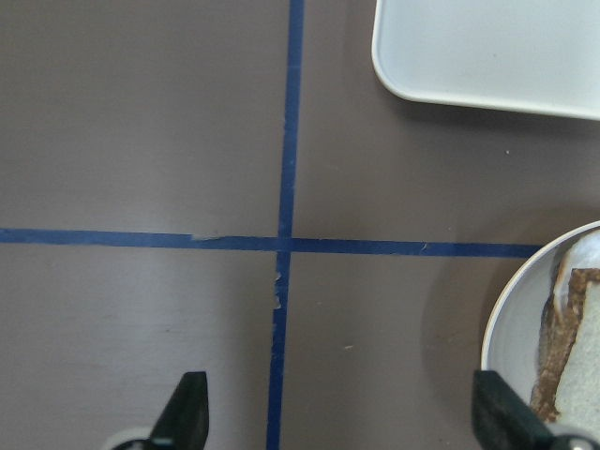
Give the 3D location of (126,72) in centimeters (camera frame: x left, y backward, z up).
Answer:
(11.6, -28.7, 10.2)

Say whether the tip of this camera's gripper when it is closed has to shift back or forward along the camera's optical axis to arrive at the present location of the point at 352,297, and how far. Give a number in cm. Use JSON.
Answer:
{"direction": "forward", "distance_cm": 15.4}

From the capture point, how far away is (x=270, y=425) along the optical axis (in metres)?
0.321

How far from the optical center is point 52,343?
1.001ft

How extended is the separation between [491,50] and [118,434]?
378 mm

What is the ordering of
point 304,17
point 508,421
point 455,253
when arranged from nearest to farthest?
point 508,421 → point 304,17 → point 455,253

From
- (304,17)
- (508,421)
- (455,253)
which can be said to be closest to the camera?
(508,421)

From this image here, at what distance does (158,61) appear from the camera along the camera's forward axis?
0.943 ft

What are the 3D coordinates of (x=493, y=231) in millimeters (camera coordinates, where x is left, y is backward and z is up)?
(-138, -314, -3)

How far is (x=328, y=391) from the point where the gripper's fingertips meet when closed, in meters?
0.173

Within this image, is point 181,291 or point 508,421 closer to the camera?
point 508,421

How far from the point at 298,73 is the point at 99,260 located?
18.7 cm

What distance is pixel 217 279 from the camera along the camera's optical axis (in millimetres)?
307

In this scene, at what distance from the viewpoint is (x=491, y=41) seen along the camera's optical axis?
295mm

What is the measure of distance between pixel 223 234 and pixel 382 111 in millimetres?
139

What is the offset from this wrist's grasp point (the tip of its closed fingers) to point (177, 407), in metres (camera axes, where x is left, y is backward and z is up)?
(0.048, 0.038, 0.007)

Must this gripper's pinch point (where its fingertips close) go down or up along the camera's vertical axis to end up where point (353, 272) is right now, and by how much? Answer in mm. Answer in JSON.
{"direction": "up", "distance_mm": 25}

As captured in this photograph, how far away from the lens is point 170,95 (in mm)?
290

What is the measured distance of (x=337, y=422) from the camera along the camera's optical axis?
0.324 m

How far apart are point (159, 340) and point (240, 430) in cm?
9.0

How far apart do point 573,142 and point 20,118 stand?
38.0 centimetres

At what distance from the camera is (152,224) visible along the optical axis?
0.299 meters

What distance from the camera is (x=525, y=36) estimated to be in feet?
0.971

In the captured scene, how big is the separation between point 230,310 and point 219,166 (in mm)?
102

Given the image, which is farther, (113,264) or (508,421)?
(113,264)

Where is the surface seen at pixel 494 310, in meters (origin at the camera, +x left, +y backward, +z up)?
(-0.129, -0.291, -0.056)

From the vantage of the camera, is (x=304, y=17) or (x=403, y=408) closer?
(x=304, y=17)
